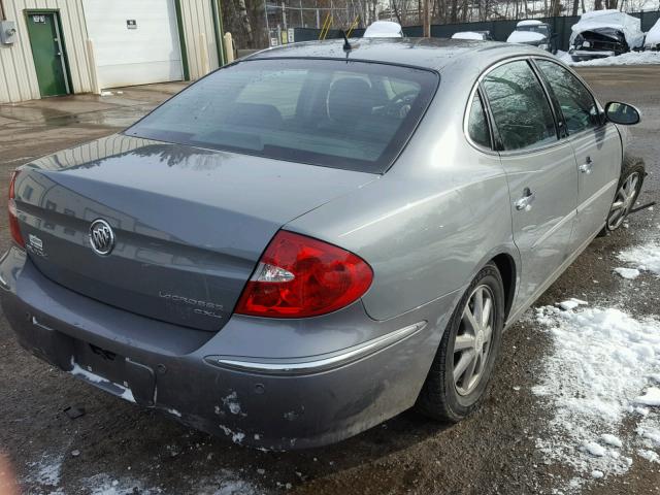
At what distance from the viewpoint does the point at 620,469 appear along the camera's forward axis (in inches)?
98.8

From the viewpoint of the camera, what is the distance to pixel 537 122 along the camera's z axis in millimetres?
3344

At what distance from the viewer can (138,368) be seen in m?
2.16

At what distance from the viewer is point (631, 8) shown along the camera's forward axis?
1820 inches

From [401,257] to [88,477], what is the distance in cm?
149

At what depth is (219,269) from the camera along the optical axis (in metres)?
2.02

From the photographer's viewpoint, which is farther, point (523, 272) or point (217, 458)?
point (523, 272)

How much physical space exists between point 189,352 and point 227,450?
30.2 inches

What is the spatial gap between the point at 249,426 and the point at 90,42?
17.1 meters

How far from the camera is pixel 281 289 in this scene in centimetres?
198

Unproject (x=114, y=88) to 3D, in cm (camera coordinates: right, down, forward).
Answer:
(-617, -457, 1830)

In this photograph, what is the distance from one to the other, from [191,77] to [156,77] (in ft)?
3.92

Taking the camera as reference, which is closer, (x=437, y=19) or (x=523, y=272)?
(x=523, y=272)

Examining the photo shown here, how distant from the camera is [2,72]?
49.9 feet

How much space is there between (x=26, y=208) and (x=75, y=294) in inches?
17.2

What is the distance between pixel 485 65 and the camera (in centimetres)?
302

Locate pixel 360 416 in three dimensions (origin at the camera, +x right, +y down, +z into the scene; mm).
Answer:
(103, 573, 2168)

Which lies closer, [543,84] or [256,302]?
[256,302]

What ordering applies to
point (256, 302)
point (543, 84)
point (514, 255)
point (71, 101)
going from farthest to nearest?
point (71, 101)
point (543, 84)
point (514, 255)
point (256, 302)

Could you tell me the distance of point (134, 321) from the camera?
2221 mm

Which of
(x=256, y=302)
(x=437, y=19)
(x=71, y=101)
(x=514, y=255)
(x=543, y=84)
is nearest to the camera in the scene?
(x=256, y=302)

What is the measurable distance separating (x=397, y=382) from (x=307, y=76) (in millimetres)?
1597

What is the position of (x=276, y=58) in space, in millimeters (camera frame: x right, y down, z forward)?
(-281, -1001, 3375)
